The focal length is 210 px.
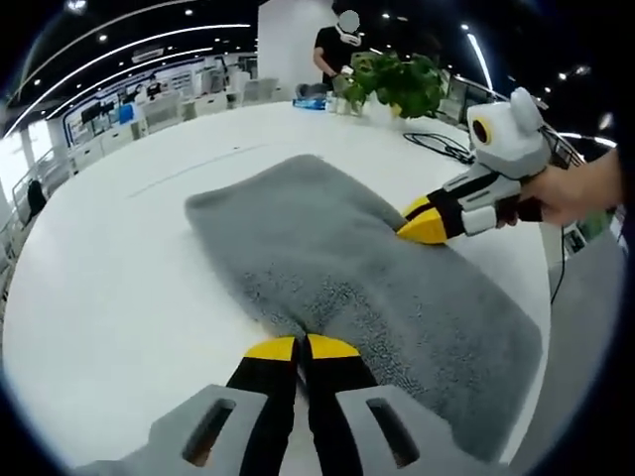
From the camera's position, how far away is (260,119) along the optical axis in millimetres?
573

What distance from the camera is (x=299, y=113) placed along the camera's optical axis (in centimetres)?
65.1

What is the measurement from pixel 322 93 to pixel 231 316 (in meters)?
0.842

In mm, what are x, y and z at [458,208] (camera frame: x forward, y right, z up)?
(146, 127, 28)

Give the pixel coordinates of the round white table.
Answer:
(109, 297)

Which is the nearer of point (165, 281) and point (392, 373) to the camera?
point (392, 373)

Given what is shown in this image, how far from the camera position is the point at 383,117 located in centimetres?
62.1

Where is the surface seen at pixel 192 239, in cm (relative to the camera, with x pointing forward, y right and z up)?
(18.7, -11.8, 0.2)

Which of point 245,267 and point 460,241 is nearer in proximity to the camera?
point 245,267

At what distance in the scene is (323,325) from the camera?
120 mm

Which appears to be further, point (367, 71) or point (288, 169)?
point (367, 71)

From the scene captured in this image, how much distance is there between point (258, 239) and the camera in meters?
0.171

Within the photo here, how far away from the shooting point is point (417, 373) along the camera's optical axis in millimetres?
96

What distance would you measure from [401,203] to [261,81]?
9.262ft

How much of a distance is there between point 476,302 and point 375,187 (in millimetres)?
198

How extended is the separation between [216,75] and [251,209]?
3509mm

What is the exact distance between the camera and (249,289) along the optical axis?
13.1cm

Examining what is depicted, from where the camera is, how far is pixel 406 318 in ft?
0.404
